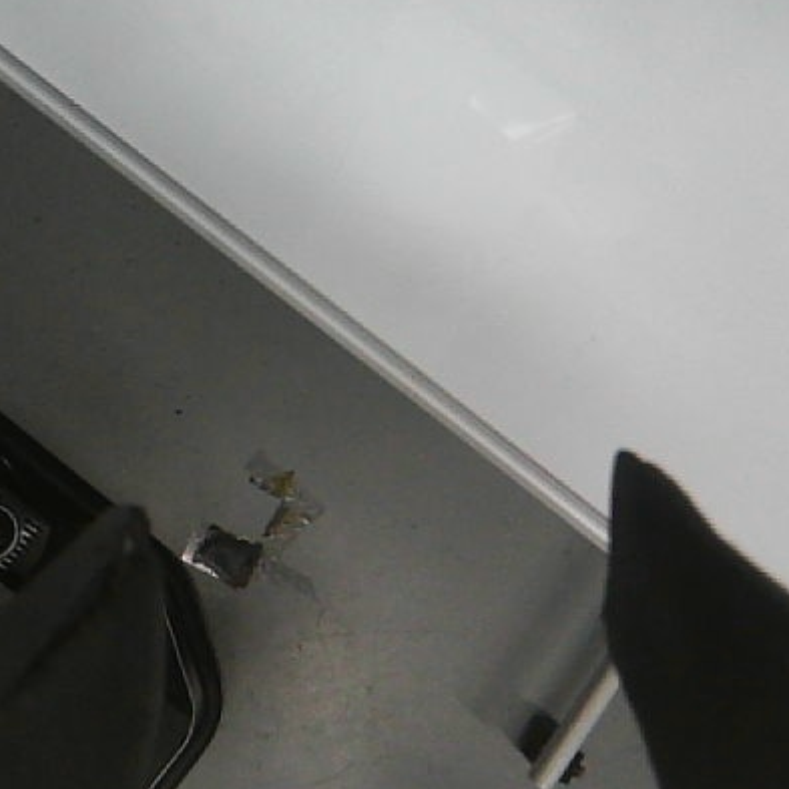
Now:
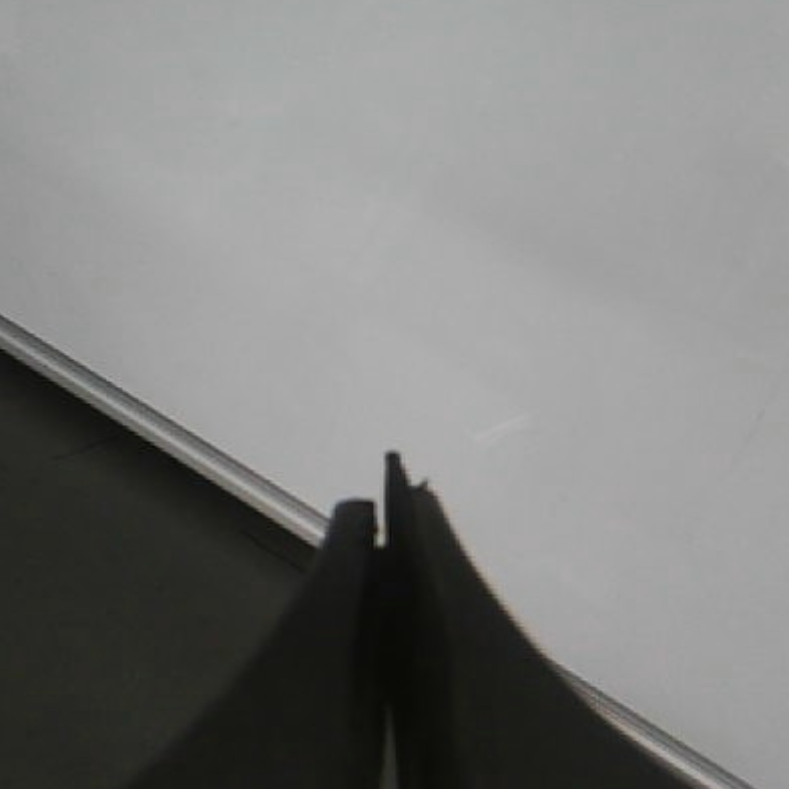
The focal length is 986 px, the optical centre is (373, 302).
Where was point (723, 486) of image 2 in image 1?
[774, 368]
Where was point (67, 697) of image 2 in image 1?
[87, 336]
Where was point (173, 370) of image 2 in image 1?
[175, 129]
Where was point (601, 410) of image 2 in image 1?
[655, 268]
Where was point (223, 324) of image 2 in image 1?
[233, 91]
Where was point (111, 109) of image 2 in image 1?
out of view
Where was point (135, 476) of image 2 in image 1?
hidden
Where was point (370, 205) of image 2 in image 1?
out of view
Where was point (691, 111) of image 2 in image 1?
out of view
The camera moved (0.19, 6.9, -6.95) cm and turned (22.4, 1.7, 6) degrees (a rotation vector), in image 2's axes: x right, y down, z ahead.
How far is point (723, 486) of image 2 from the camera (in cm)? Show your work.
Match in image 1: (774, 368)
Lens distortion: small
With the camera's turn undone = (774, 368) rotated by (-22.4, -1.7, -6) degrees = (805, 736)
Parallax in y = 736 − 486 = 250 px
Pixels from centre = 736 − 302 = 434 px
Depth = (focal length × move down − pixels from centre × move ahead) ÷ parallax = (986 × 6.9 − 434 × (-6.95)) ÷ 250 = (6803.4 − (-3016.3)) ÷ 250 = 9819.7 ÷ 250 = 39.3 cm
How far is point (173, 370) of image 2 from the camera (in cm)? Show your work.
Match in image 1: (175, 129)
Lens distortion: small
With the camera's turn undone = (175, 129) rotated by (-22.4, -1.7, -6) degrees = (145, 543)
Parallax in y = 543 − 370 = 173 px
Pixels from centre = 543 − 302 = 241 px
Depth = (focal length × move down − pixels from centre × move ahead) ÷ parallax = (986 × 6.9 − 241 × (-6.95)) ÷ 173 = (6803.4 − (-1674.95)) ÷ 173 = 8478.35 ÷ 173 = 49.0 cm
